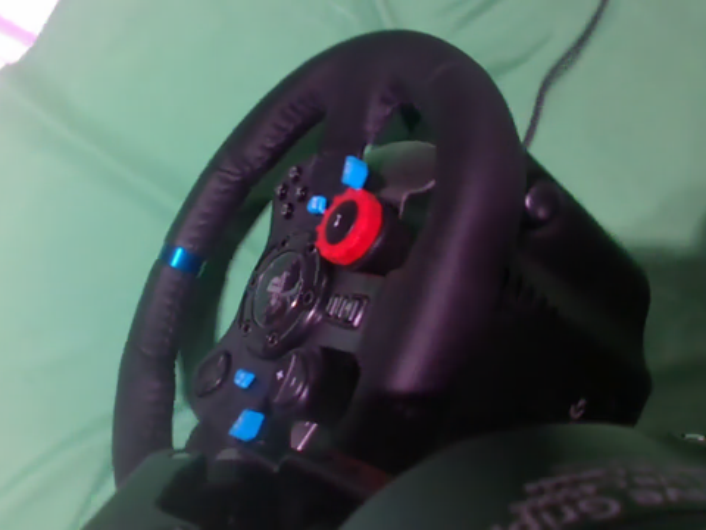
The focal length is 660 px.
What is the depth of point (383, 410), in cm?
22.6
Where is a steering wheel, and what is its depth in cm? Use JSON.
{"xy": [349, 343], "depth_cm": 27.4}
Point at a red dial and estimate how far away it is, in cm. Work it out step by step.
Position in the image: (353, 221)
Edges: (331, 261), (368, 193)
Span in pixels = √((368 - 331)² + (261 - 193)²) = 77 px
True span ≈ 3.5 cm
Depth = focal length · true span / span in pixels = 660 · 3.5 / 77 = 30.0 cm
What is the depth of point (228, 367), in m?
0.345
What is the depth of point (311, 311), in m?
0.309
